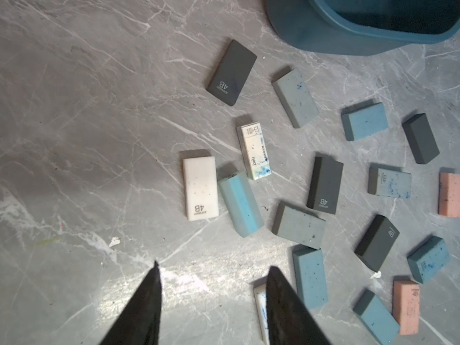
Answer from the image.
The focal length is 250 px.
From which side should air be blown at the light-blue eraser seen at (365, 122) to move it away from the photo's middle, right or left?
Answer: left
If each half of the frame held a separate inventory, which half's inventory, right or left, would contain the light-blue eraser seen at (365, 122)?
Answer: right
